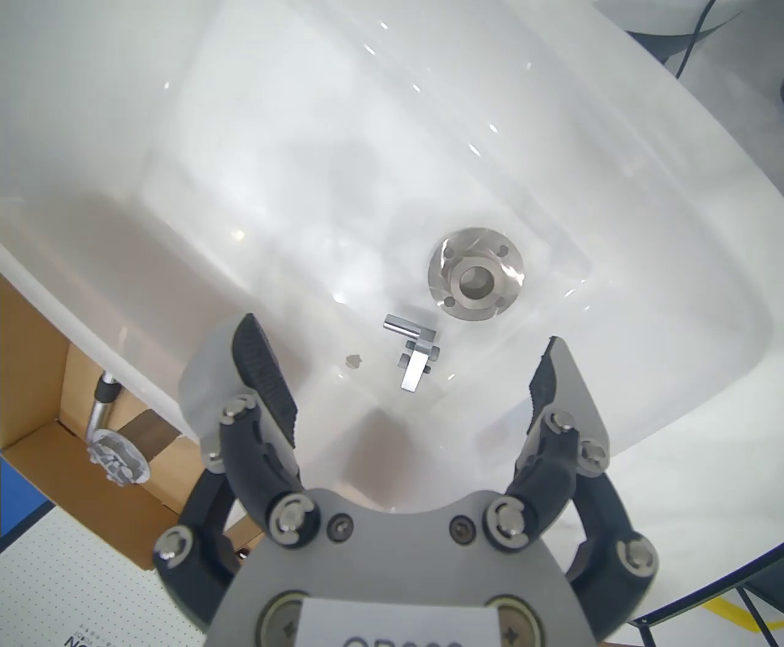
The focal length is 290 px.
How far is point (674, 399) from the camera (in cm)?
18.7
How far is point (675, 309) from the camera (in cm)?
16.5
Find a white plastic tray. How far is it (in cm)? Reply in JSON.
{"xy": [675, 182], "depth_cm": 13.9}
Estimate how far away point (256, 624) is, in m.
0.047
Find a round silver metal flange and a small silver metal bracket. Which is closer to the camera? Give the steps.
Round silver metal flange: at (474, 283), depth ≈ 17.3 cm
Small silver metal bracket: at (416, 354), depth ≈ 19.3 cm
Comparison: 17.3 < 19.3
Answer: round silver metal flange
